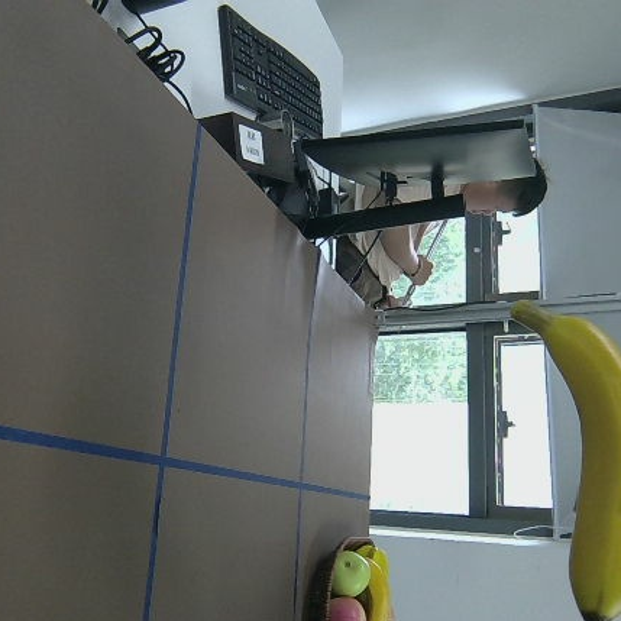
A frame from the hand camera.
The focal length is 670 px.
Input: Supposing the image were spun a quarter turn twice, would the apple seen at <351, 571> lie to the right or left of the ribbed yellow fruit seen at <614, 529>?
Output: right
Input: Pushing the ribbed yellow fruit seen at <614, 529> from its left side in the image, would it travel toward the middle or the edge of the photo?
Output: the edge
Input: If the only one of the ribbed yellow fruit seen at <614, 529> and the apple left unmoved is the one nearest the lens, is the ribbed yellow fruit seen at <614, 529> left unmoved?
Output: yes
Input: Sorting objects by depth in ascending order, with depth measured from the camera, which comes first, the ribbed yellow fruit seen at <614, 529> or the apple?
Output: the ribbed yellow fruit
